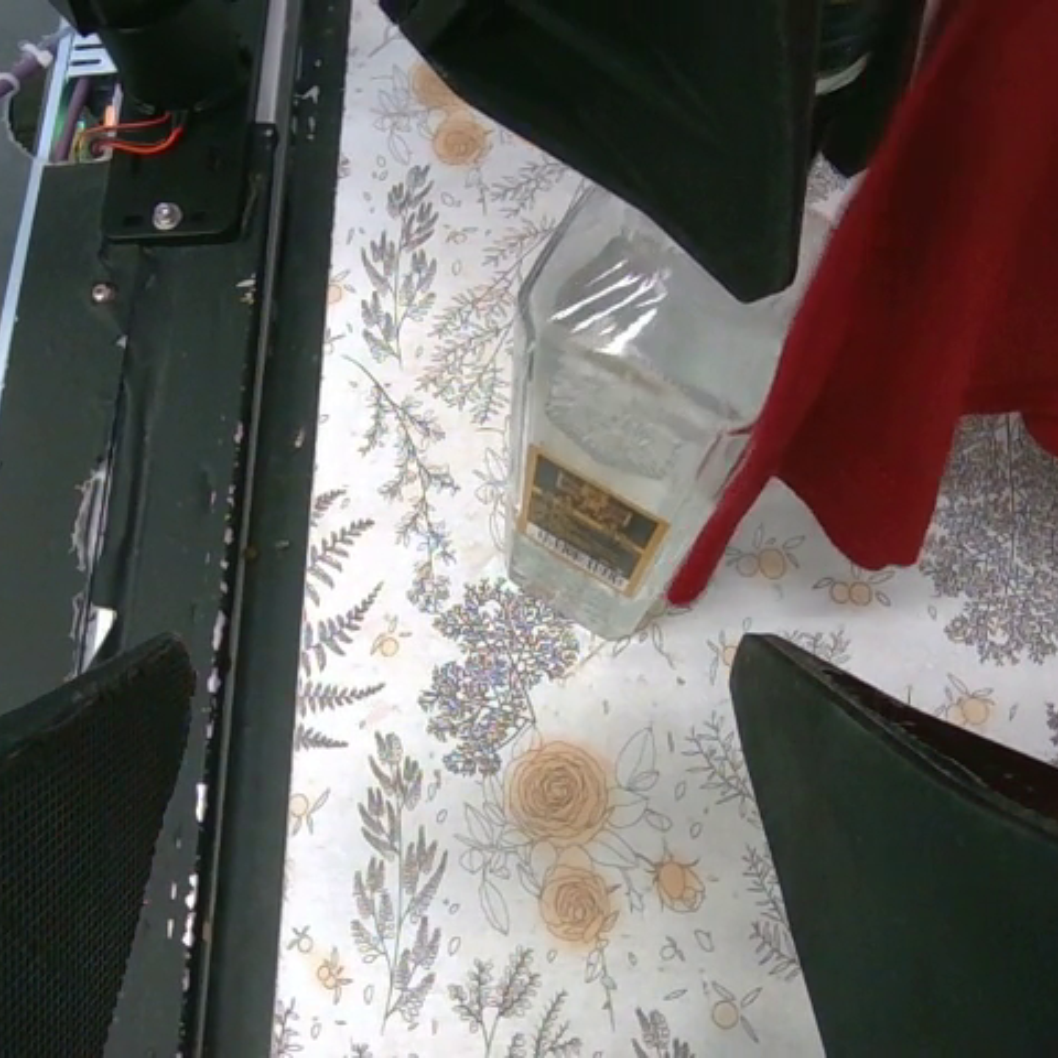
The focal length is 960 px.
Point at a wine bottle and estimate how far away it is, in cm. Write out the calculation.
Location: (631, 395)
Opposite edges: (513, 349), (748, 438)
Span in the image = sqrt((748 - 513)**2 + (438 - 349)**2) = 251 px
Physical span ~ 6.3 cm
Depth = focal length * physical span / span in the image = 960 * 6.3 / 251 = 24.1 cm
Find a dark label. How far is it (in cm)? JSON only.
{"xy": [589, 521], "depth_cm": 28.6}
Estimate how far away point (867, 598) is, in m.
0.385
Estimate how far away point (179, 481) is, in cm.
43.4
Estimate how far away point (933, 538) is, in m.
0.390
